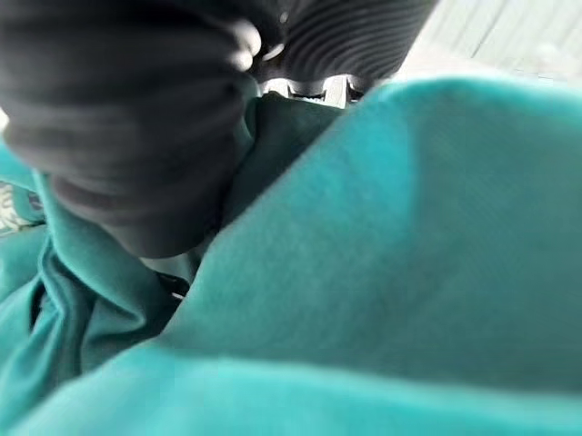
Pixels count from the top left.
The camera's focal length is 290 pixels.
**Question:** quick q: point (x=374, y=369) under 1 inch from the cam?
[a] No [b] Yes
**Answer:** [a] No

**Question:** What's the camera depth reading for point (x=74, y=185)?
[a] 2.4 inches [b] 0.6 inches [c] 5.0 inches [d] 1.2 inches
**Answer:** [a] 2.4 inches

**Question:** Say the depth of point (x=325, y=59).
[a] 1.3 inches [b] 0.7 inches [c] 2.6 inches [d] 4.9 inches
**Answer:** [c] 2.6 inches

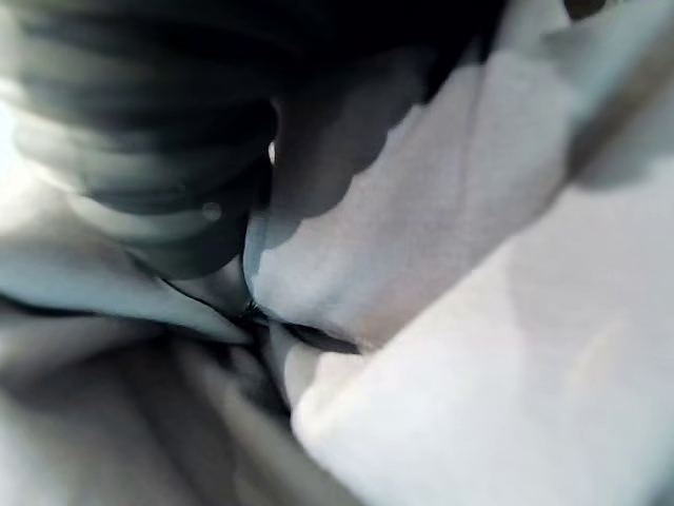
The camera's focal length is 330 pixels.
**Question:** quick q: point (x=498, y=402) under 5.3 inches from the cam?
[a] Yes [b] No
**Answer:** [a] Yes

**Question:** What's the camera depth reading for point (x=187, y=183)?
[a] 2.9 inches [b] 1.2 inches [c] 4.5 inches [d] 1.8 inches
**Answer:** [a] 2.9 inches

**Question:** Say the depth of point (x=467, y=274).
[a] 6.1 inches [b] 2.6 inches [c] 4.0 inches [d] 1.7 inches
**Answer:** [b] 2.6 inches

